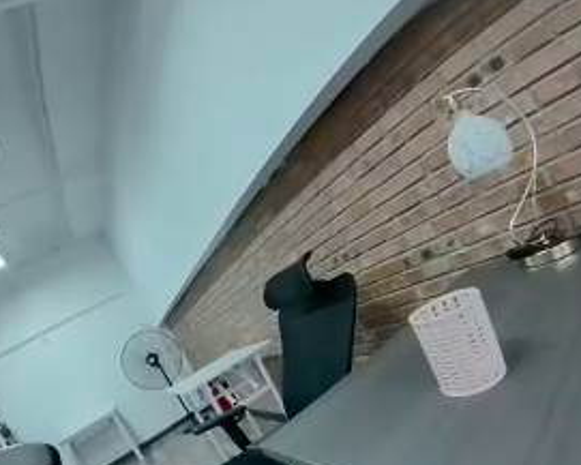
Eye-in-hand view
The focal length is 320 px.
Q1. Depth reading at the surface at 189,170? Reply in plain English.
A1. The depth of the surface at 189,170 is 1800 millimeters.

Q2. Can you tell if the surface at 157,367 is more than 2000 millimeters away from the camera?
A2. Yes

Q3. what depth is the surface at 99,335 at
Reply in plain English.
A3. Along the camera's viewing axis, the surface at 99,335 is 3688 millimeters out.

